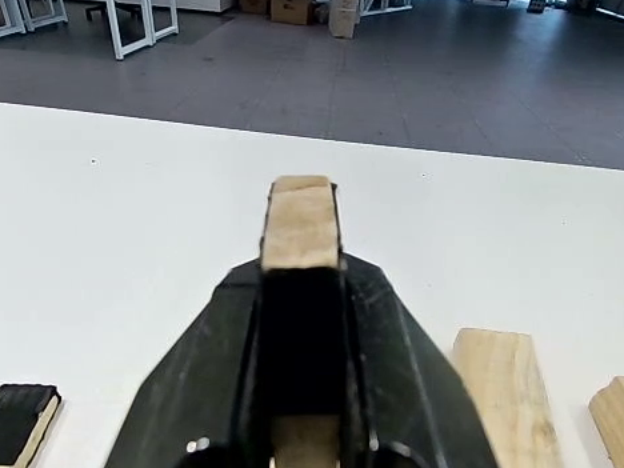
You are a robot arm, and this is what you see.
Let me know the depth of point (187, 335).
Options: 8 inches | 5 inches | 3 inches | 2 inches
3 inches

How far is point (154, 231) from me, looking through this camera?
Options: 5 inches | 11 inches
11 inches

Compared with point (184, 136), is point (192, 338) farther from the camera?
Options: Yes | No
No

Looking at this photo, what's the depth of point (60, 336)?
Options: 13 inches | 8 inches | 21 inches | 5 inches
8 inches

